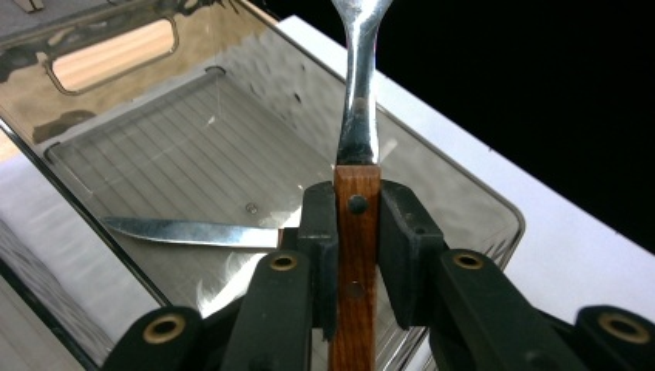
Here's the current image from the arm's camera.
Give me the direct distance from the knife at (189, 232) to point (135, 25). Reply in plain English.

The distance from the knife at (189, 232) to point (135, 25) is 14.1 cm.

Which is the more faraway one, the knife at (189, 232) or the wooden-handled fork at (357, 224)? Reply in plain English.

Between the wooden-handled fork at (357, 224) and the knife at (189, 232), the one that lies farther from the camera is the knife.

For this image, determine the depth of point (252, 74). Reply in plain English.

From the viewpoint of this photo, point (252, 74) is 27.3 cm away.

